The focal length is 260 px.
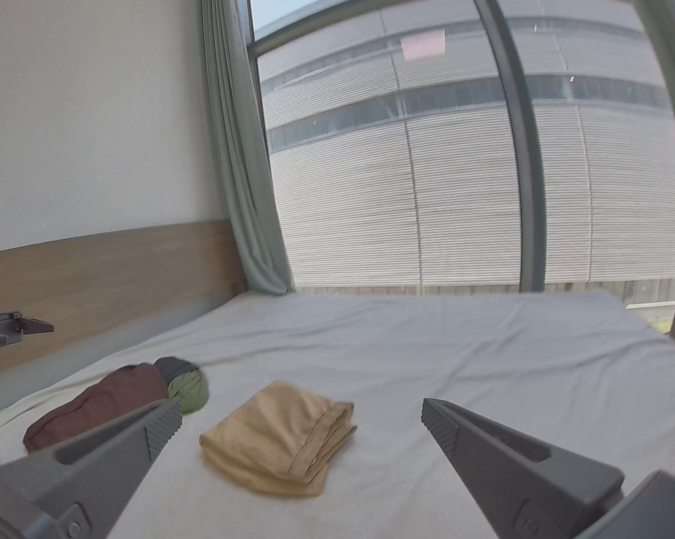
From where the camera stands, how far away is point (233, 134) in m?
1.320

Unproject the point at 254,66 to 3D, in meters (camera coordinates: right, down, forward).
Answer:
(-0.489, -1.307, 1.339)

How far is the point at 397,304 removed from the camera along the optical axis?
3.756ft

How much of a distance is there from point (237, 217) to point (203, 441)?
123.8cm

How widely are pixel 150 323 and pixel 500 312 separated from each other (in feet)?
4.815

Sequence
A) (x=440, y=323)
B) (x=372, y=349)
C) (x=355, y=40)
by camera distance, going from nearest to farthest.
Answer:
(x=372, y=349) → (x=440, y=323) → (x=355, y=40)

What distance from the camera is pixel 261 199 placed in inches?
54.59

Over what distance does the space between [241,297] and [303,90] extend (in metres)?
1.273

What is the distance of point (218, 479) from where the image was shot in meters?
0.335

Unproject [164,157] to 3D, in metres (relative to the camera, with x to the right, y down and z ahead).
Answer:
(-0.891, -0.602, 1.108)

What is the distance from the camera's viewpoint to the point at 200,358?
0.747 meters

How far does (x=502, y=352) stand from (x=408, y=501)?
514 mm

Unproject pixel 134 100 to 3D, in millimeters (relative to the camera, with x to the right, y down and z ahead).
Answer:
(-990, -874, 914)

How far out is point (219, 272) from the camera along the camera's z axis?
1.399 meters

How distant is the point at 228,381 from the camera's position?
63.2 centimetres

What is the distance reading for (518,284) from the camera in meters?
1.206

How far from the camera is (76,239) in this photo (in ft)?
2.233

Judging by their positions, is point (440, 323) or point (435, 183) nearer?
point (440, 323)

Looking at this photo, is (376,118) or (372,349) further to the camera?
(376,118)

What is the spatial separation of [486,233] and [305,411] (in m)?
1.193

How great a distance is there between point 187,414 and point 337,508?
1.338 ft

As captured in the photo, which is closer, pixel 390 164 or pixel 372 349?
pixel 372 349

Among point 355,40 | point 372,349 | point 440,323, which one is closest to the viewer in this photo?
point 372,349
